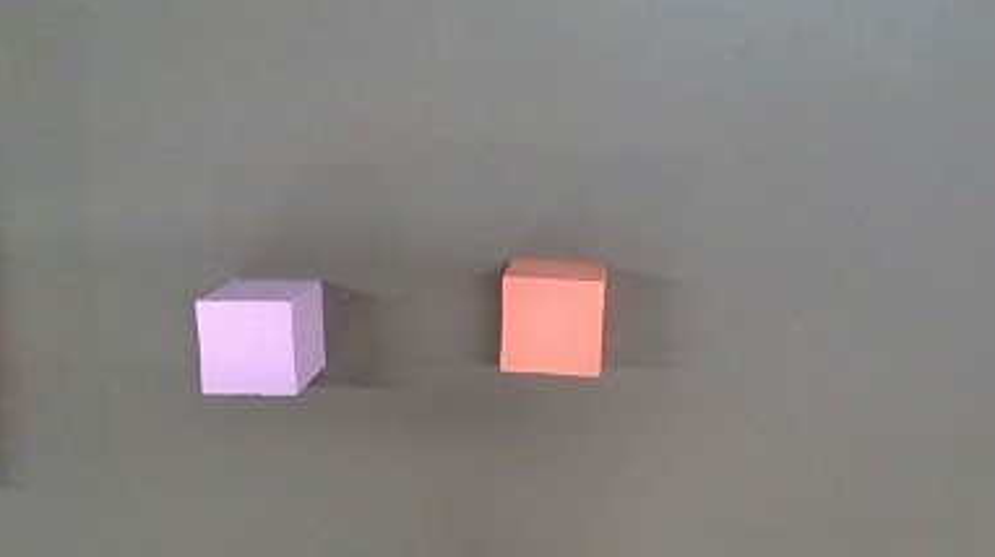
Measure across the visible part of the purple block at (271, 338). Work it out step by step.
Real size ≈ 7.7 cm
Endpoints: (199, 338), (324, 338)
Size in the image = 324 - 199 = 125 px
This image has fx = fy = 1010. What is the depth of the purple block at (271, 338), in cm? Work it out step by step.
Depth = focal length * real size / size in the image = 1010 * 7.7 / 125 = 62.2 cm
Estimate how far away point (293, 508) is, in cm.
70.5
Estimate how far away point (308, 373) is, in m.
0.641
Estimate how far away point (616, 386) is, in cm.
67.8
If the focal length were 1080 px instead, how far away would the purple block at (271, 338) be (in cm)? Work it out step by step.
Depth = focal length * real size / size in the image = 1080 * 7.7 / 125 = 66.5 cm
